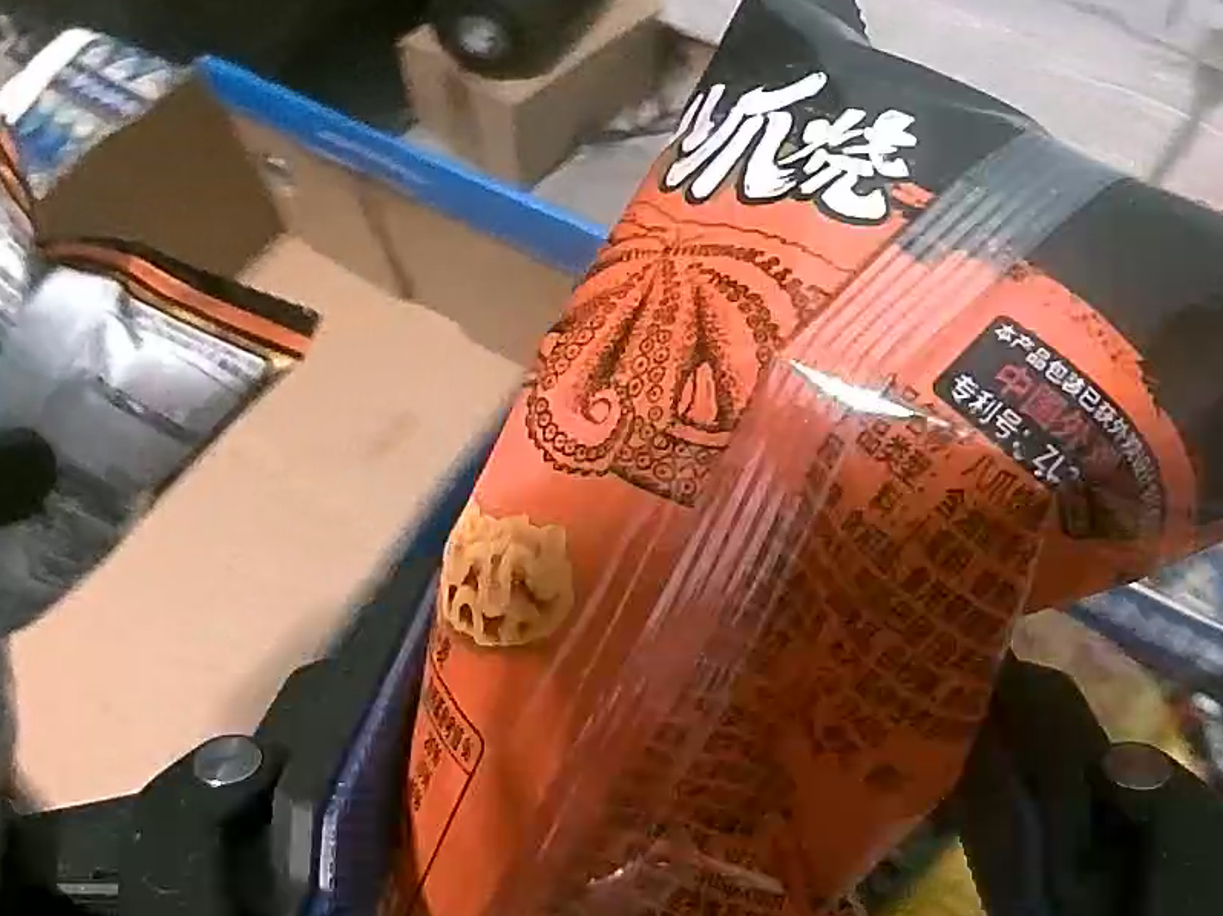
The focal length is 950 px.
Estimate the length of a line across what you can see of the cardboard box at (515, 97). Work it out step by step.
Real size ≈ 28.2 cm
Edge pixels: (418, 116), (666, 68)
Apparent size = √((666 − 418)² + (116 − 68)²) = 253 px
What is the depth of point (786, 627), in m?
0.07
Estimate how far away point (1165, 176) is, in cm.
82.9
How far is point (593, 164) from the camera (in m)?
0.99
